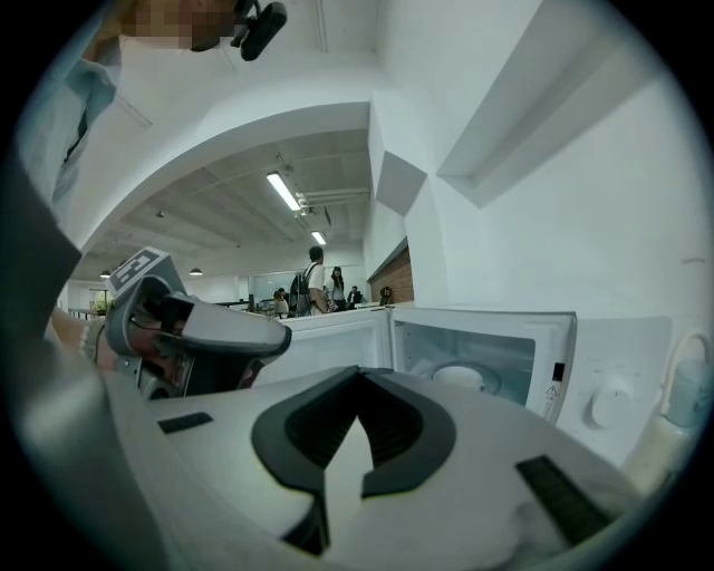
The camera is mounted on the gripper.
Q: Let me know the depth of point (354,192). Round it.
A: 2.57 m
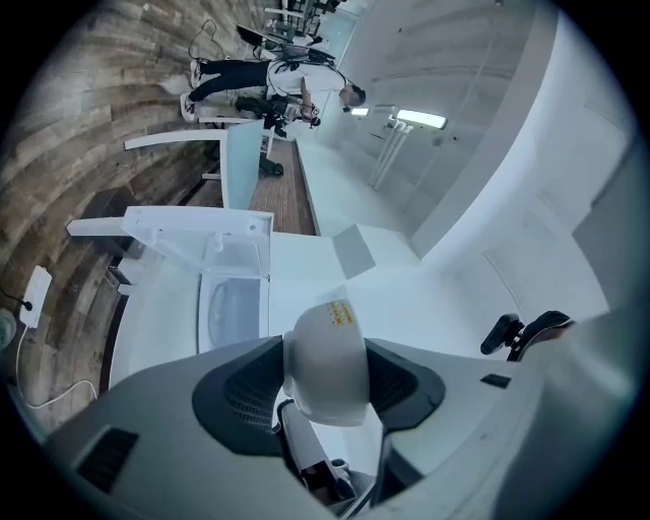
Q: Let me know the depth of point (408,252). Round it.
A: 1.08 m
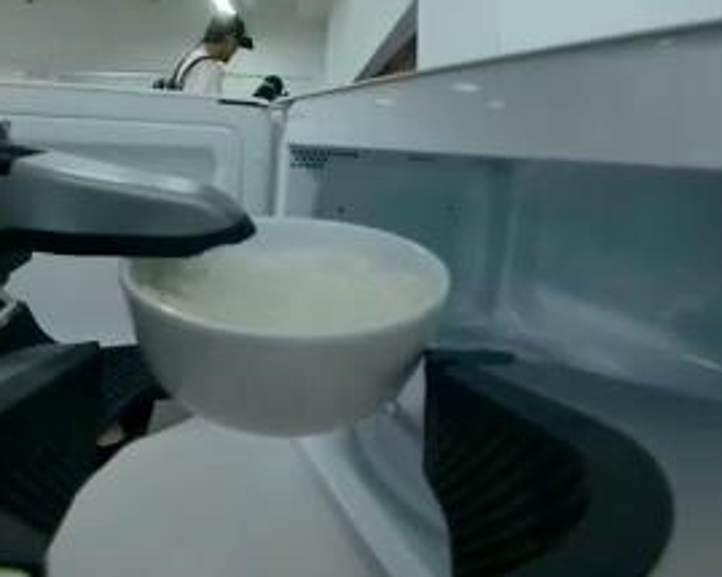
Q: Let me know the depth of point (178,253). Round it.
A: 0.12 m
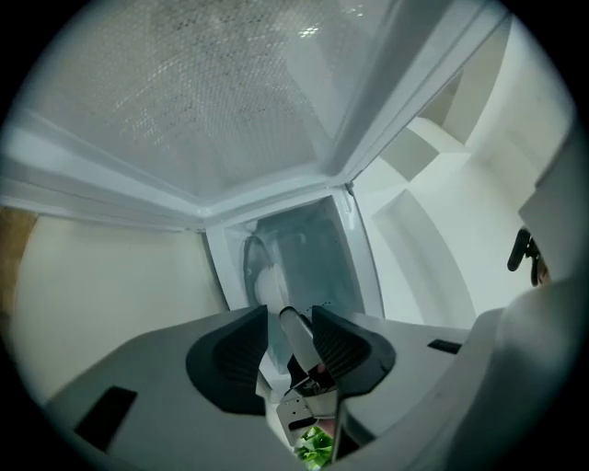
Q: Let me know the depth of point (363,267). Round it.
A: 0.19 m
